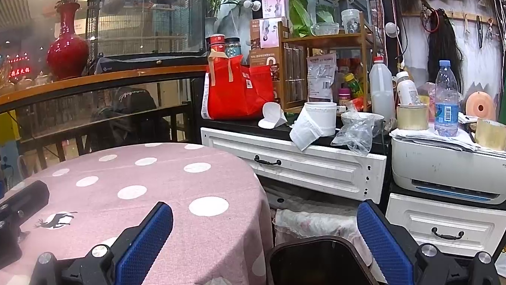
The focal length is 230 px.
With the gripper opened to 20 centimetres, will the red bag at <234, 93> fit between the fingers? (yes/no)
no

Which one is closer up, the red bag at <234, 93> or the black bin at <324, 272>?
the black bin

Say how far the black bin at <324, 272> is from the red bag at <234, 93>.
0.707 metres

